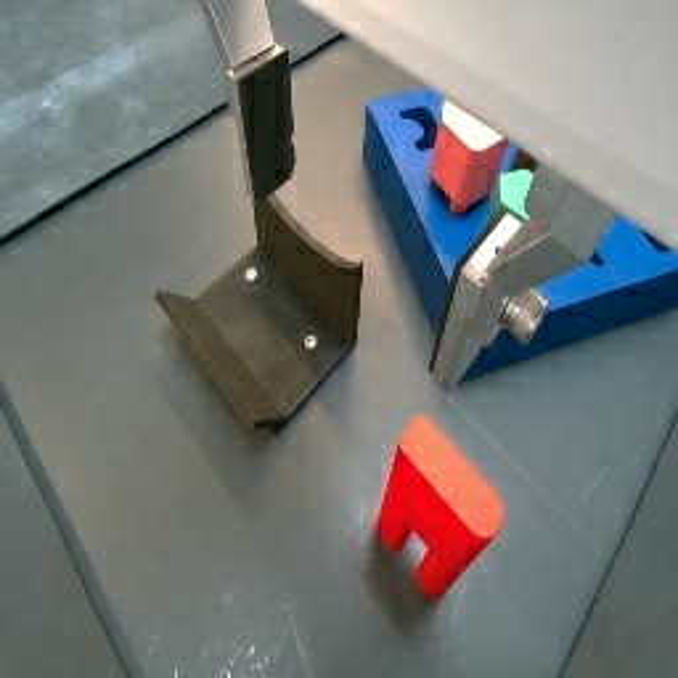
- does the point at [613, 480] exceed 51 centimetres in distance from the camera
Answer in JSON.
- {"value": false}
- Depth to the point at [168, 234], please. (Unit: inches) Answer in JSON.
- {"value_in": 15.7}
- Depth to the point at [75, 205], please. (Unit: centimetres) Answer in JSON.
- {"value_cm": 41.6}
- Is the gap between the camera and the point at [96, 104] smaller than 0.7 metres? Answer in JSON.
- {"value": true}
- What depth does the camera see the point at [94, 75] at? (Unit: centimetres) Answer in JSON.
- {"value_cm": 42.1}
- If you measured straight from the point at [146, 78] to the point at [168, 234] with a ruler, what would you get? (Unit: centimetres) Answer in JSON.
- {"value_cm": 15.0}
